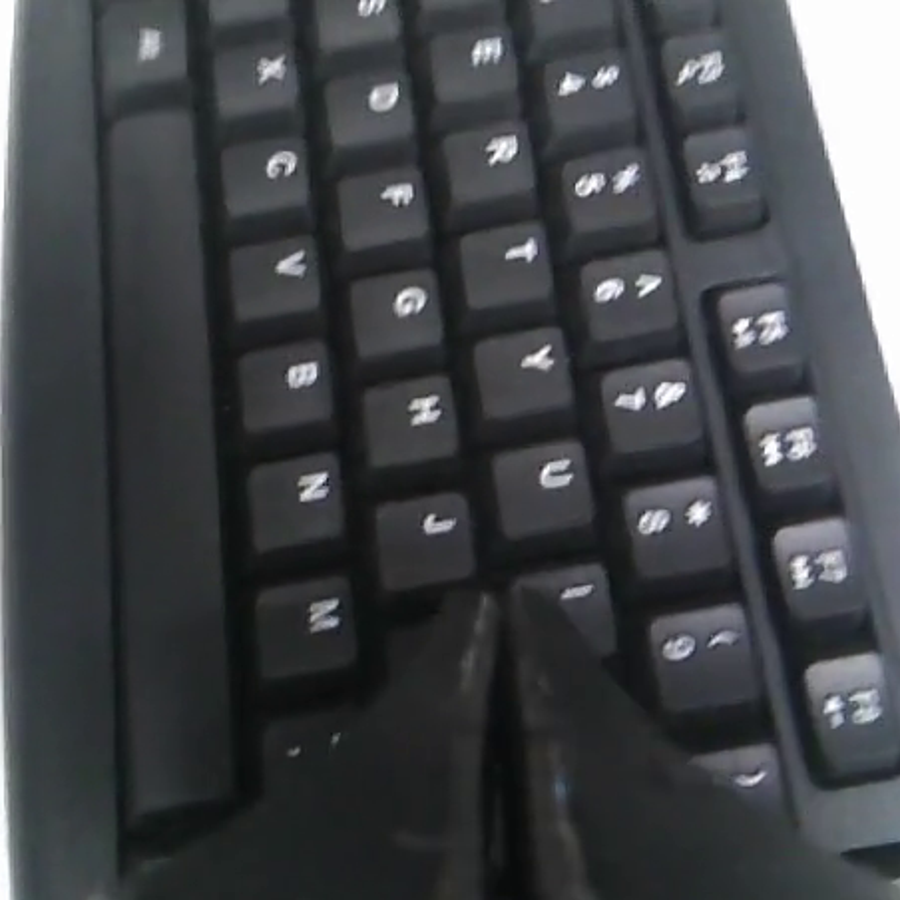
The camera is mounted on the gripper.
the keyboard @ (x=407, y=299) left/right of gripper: left
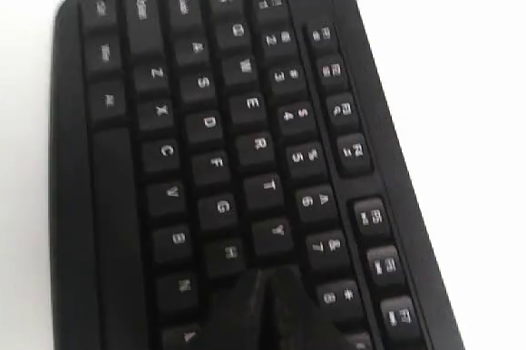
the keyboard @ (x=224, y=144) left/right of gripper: left
